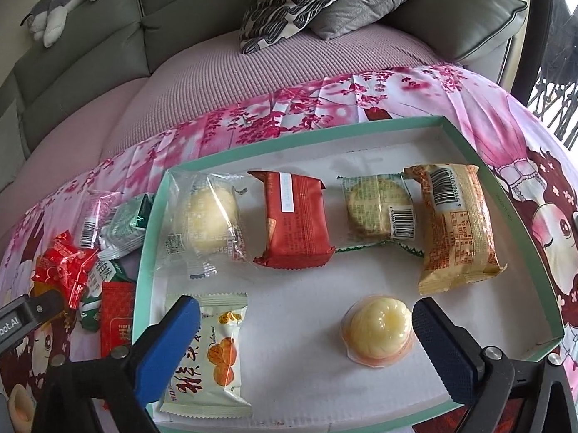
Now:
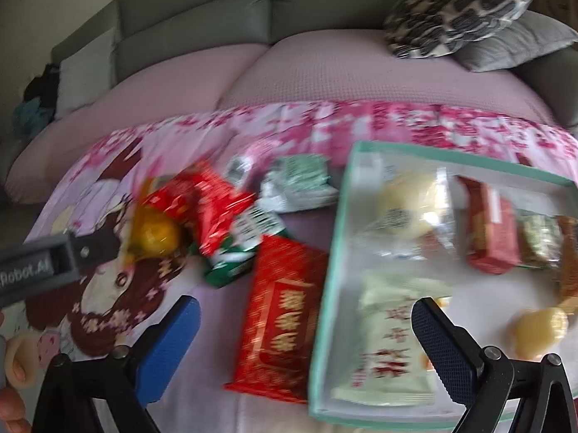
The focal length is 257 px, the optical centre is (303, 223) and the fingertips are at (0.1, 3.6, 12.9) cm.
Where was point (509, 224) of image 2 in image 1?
[311, 207]
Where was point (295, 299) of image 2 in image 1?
[126, 331]
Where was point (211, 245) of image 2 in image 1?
[75, 301]
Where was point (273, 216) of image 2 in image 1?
[109, 264]
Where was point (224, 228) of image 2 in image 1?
[81, 284]
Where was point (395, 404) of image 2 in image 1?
[218, 416]
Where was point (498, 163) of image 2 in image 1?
[329, 132]
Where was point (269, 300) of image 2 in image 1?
[110, 336]
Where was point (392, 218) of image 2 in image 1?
[170, 245]
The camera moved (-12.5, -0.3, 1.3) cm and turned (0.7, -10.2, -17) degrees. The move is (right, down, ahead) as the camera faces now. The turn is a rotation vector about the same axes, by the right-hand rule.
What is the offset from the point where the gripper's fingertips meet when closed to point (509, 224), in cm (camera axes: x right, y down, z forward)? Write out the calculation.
Same point in image 1: (311, 207)
Lens distortion: too large to triangulate
Depth by eye: about 15.5 cm
Right of the camera: about 16.3 cm
Down from the camera: about 0.1 cm
From the fingertips = (right, down, depth) - fingertips = (16.3, 0.1, 15.5) - (0.1, 3.6, 12.9) = (16.2, -3.5, 2.6) cm
Between the fingers? no
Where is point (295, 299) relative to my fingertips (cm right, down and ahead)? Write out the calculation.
Same point in image 1: (126, 331)
Lens distortion: too large to triangulate
Depth by eye: about 16.6 cm
Right of the camera: about -0.6 cm
Down from the camera: about 5.1 cm
From the fingertips = (right, down, depth) - fingertips = (-0.6, 5.1, 16.6) - (0.1, 3.6, 12.9) = (-0.7, 1.5, 3.7) cm
Between the fingers? no
